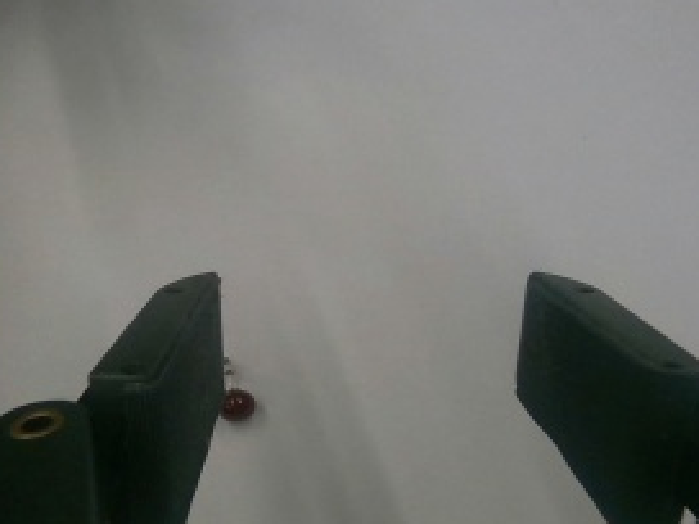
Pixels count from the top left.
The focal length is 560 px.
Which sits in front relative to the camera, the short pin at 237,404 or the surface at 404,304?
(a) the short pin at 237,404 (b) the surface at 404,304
(a) the short pin at 237,404

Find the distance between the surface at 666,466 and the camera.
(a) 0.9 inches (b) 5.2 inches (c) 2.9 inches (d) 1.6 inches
(c) 2.9 inches

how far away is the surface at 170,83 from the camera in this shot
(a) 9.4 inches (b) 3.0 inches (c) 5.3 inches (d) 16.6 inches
(a) 9.4 inches

